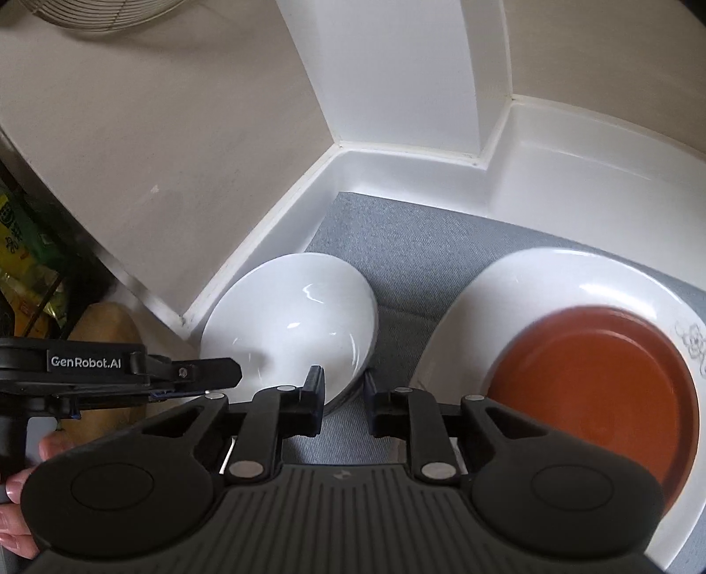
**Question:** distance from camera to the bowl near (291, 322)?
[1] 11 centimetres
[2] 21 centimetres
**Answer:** 2

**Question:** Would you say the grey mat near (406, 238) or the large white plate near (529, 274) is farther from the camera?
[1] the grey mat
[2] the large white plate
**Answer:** 1

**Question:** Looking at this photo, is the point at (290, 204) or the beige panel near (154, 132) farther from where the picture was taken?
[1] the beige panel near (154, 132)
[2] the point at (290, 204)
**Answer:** 2

